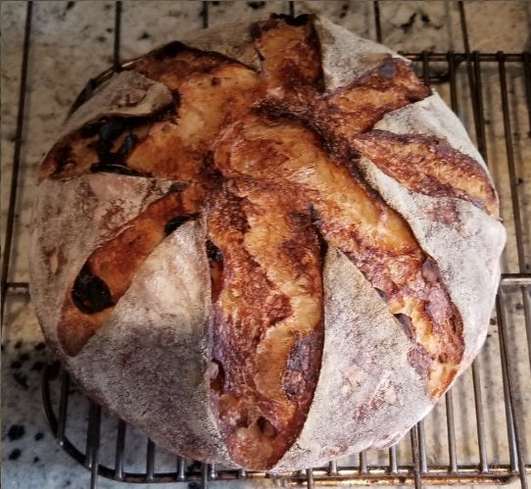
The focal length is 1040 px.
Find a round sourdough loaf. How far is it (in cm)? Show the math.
Position in the image: (266, 243)
Edge pixels: (35, 239), (498, 251)
Size in pixels = √((498 − 35)² + (251 − 239)²) = 463 px
True size ≈ 23.0 cm
Distance from the camera = focal length × true size / size in pixels = 1040 × 23.0 / 463 = 51.7 cm
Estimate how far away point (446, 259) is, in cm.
52.5
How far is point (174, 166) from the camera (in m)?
0.523
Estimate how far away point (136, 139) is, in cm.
53.4
